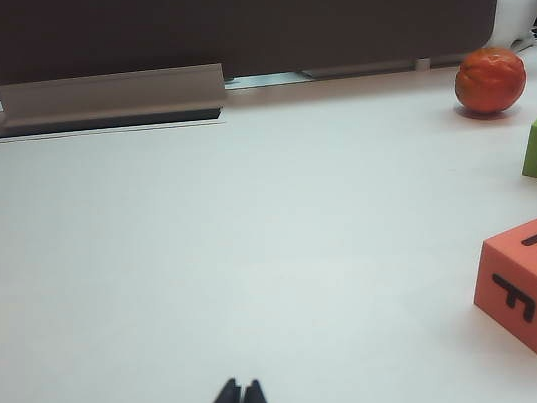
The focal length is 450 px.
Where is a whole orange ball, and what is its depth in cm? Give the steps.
Pixel: (492, 76)
Edges: (490, 48), (490, 112)
Span in the image = 112 - 48 = 64 px
True span ≈ 7.3 cm
Depth = focal length × true span / span in the image = 450 × 7.3 / 64 = 51.3 cm
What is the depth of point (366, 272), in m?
0.34
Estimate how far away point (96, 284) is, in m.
0.36
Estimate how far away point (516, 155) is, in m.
0.46
